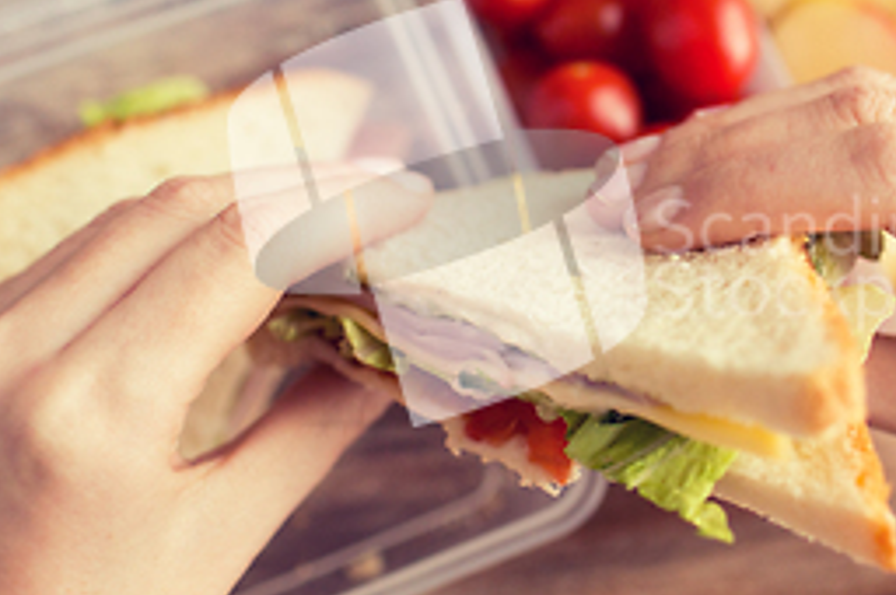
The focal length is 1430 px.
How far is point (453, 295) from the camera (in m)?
0.231
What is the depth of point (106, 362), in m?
0.205
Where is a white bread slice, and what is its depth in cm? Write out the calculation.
Location: (768, 488)
Opposite edges: (257, 341), (894, 523)
Size in the image = sqrt((894 - 257)**2 + (523 - 341)**2) = 662 px
Actual size ~ 10.9 cm
Distance = focal length * actual size / size in the image = 1430 * 10.9 / 662 = 23.5 cm
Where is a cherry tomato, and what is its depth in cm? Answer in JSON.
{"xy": [698, 33], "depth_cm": 30.3}
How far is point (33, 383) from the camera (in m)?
0.205
